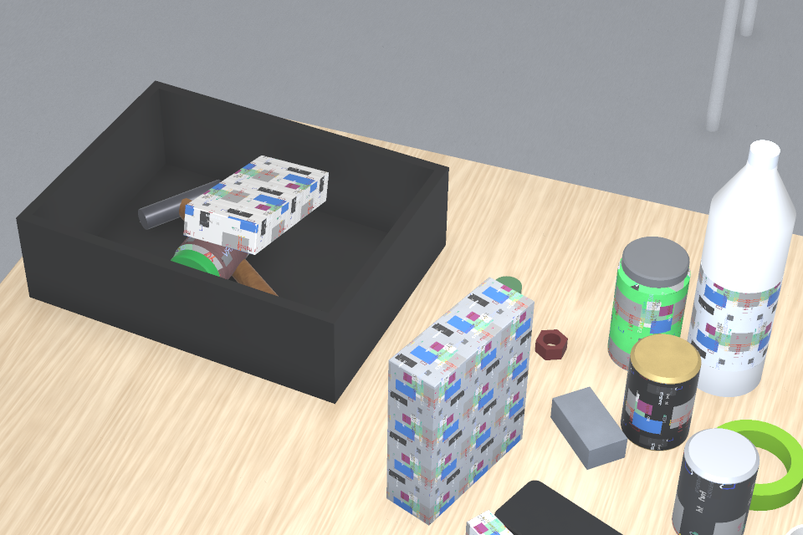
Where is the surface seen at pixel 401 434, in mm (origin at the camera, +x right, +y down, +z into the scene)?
(0, 165, 1695)

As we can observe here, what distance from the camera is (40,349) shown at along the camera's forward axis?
1.936 m

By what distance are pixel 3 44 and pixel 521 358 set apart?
230.8 cm

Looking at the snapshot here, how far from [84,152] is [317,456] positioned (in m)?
0.483

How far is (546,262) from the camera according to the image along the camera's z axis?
206.4 centimetres

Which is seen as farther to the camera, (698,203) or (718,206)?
(698,203)

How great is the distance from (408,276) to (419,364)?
356 mm

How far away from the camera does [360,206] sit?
2089 mm

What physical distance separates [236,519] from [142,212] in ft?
1.584

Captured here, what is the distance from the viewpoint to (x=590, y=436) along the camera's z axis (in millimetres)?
1805

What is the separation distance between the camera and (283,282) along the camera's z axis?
79.65 inches

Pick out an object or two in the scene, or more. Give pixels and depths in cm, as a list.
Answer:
- box (457,399): 167.0 cm

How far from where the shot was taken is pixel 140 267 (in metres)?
1.880

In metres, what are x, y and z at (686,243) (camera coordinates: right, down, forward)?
(0.349, -0.029, 2.094)

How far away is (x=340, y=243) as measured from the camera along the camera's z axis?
207.9 centimetres

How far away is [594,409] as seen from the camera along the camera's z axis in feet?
6.022

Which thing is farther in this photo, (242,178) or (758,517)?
(242,178)

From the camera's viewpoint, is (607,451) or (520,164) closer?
(607,451)
